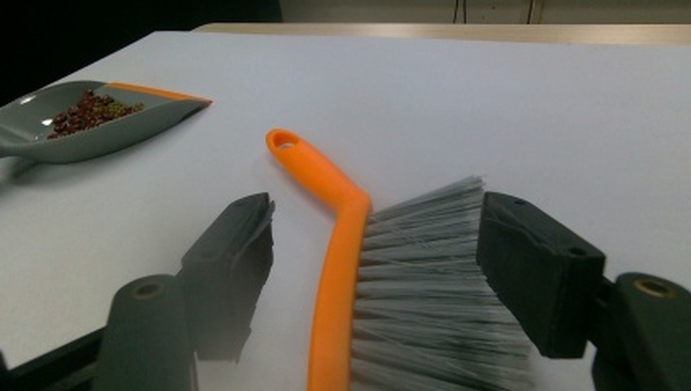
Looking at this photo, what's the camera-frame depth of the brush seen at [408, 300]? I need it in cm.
14.6 cm
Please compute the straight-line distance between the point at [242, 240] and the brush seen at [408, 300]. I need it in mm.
90 mm
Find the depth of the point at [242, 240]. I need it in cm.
7.9 cm
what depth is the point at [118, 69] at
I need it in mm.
474 mm
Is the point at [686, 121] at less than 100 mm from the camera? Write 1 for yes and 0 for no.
0
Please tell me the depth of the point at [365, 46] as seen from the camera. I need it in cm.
37.9 cm
